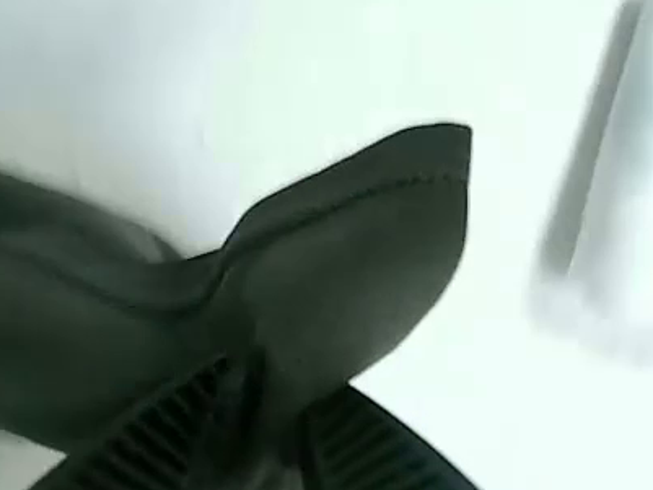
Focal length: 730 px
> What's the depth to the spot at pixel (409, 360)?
about 282 millimeters
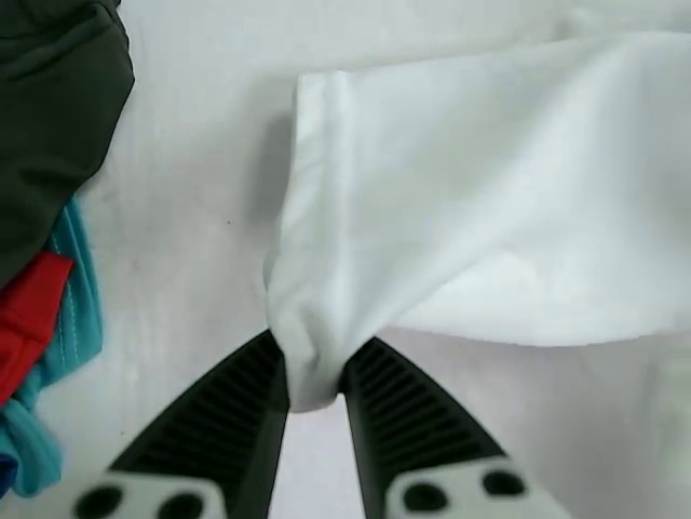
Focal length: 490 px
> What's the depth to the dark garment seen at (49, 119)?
about 190 millimeters
